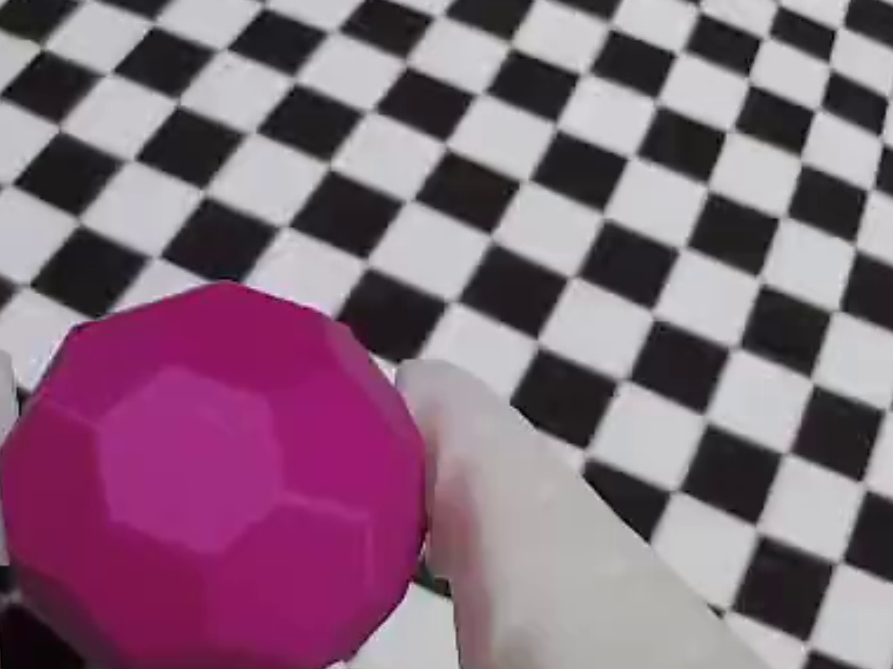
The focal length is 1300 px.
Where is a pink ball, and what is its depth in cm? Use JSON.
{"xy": [210, 465], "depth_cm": 9.8}
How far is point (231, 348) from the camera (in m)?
0.11
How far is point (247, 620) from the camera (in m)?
0.10
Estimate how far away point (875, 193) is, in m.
0.29
